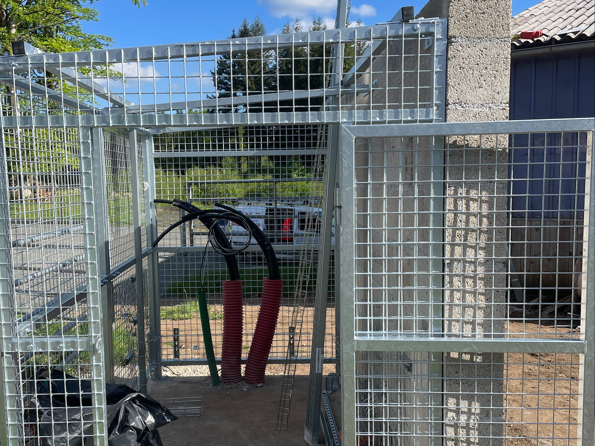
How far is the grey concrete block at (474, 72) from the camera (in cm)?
221.9
